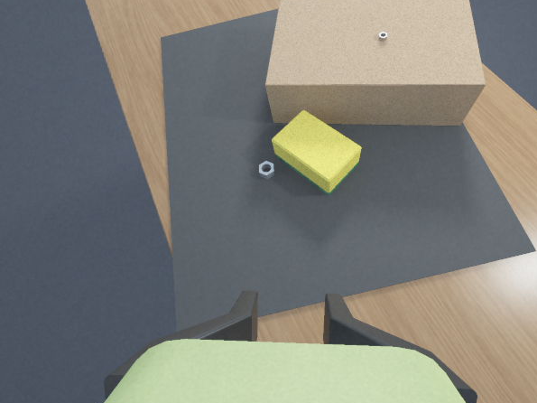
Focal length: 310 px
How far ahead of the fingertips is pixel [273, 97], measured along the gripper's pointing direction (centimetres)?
29.7 cm
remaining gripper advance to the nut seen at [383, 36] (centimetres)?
30.7 cm
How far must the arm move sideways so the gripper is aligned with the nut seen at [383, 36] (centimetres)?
11.0 cm right
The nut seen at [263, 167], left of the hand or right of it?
Left
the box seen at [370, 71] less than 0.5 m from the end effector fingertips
Yes
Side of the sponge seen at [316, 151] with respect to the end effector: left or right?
Right
